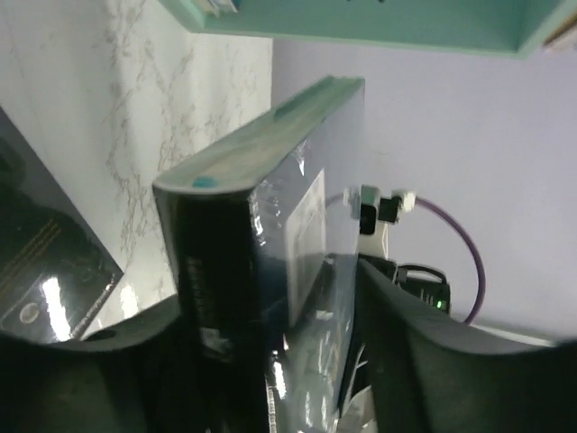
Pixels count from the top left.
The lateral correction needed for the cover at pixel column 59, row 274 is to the left.
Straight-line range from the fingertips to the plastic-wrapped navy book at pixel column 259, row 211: 86mm.
